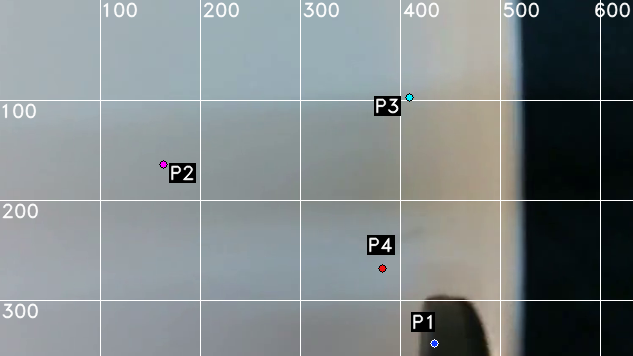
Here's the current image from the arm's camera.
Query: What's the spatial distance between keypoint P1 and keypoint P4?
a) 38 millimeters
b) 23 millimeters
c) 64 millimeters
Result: c) 64 millimeters
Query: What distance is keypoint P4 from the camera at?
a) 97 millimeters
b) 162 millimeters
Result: b) 162 millimeters
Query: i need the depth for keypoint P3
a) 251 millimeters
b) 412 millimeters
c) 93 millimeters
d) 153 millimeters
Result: d) 153 millimeters
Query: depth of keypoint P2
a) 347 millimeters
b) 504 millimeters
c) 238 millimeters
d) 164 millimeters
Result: d) 164 millimeters
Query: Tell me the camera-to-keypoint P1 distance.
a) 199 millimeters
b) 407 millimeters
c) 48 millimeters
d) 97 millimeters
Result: d) 97 millimeters
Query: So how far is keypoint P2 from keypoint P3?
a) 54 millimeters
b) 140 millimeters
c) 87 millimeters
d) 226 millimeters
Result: a) 54 millimeters
